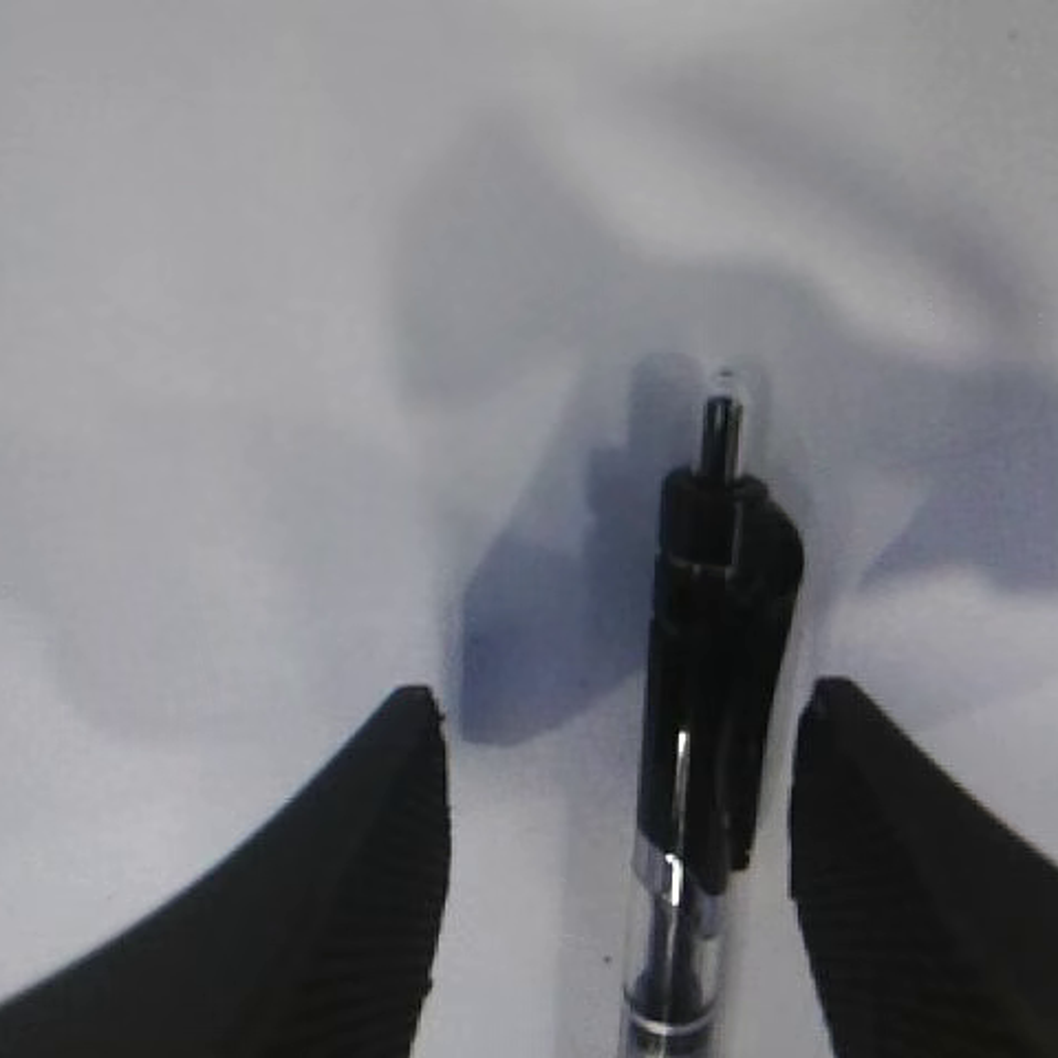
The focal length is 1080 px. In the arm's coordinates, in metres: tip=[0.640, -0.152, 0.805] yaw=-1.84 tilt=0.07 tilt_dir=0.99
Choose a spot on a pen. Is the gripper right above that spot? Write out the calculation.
Pen: at (730, 560)
Spot straight below the gripper: (616, 677)
Offset right in the picture ≈ 0.013 m
Offset up in the picture ≈ 0.018 m
Picture right, in the arm's axes = (cos(yaw), sin(yaw)) = (cos(-1.84), sin(-1.84)) = (-0.266, -0.964)
Picture up, in the arm's axes = (-sin(yaw), cos(yaw)) = (0.964, -0.266)
Move = offset right × picture right + offset up × picture up = 0.013 × (-0.266, -0.964) + 0.018 × (0.964, -0.266) = (0.014, -0.017) m
New position = tip + move = (0.640, -0.152) + (0.014, -0.017) = (0.654, -0.169) m
Length of the move = √(0.014² + (-0.017)²) = 0.022 m
Lined up (within 0.02 m)? 0.022 ≥ 0.02, so no
